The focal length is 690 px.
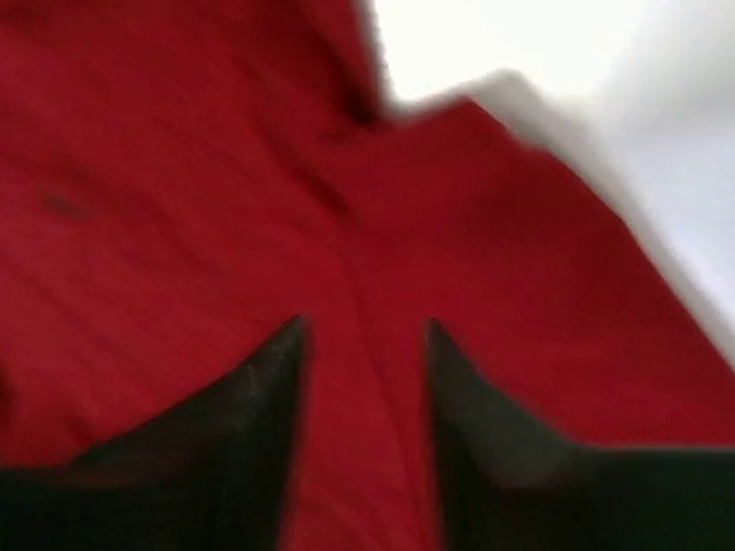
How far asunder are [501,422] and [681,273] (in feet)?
0.37

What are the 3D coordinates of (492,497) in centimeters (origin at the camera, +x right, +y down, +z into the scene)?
(1.4, 2.5, 7.7)

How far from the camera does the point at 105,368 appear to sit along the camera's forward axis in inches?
12.08

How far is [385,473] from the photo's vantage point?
255 mm

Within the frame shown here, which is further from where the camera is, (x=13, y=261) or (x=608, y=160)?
(x=13, y=261)

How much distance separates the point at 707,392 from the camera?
0.19 metres

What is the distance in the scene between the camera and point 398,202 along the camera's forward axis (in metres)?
0.20

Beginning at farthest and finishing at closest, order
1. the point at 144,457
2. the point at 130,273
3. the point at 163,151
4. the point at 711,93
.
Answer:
the point at 130,273, the point at 163,151, the point at 711,93, the point at 144,457

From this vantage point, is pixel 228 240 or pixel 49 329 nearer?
pixel 228 240

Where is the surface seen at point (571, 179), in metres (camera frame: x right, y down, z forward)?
(0.053, -0.025, 0.176)

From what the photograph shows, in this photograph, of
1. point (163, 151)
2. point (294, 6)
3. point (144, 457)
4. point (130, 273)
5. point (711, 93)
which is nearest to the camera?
point (144, 457)

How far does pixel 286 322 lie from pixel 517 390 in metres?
0.08

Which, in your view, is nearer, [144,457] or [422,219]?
[144,457]

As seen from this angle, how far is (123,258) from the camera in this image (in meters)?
0.27

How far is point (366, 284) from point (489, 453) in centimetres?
14.1

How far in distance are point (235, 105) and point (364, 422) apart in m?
0.12

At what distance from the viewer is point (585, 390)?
205 millimetres

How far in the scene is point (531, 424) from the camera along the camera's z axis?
9.0cm

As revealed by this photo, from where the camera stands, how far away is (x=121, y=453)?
0.08 m

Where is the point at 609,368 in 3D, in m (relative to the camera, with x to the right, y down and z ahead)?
(0.070, 0.027, 0.198)

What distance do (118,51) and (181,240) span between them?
6.8cm

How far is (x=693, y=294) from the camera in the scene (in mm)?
181

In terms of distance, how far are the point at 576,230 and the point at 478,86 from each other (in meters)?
0.05
